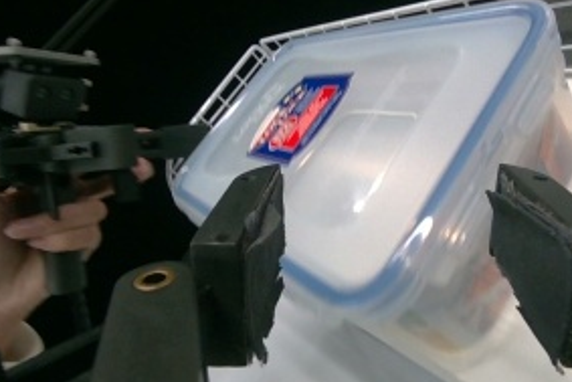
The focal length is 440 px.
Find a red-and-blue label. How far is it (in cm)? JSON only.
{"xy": [306, 108], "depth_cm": 22.1}
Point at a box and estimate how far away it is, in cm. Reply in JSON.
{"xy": [376, 91], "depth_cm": 19.1}
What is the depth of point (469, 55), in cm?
16.7
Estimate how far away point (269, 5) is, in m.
1.240
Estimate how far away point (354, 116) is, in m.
0.191
